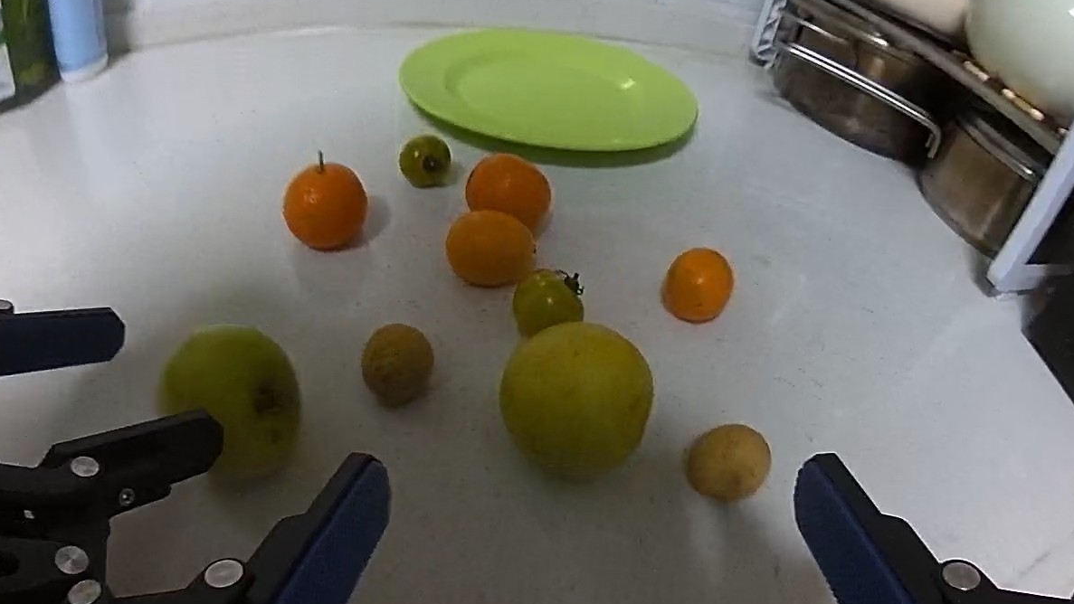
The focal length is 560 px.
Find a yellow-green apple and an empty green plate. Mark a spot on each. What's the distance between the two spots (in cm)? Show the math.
Yellow-green apple: at (576, 400), depth: about 16.1 cm
Empty green plate: at (549, 89), depth: about 40.9 cm
Difference across the image: about 19.2 cm
Depth difference = 40.9 - 16.1 = 24.8 cm
Straight-line distance = sqrt(difference across the image^2 + depth difference^2) = sqrt(19.2^2 + 24.8^2) = 31.4 cm
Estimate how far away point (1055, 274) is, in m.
0.345
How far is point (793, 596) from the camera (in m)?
0.164
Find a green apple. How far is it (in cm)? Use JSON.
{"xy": [234, 400], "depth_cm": 13.6}
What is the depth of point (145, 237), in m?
0.223
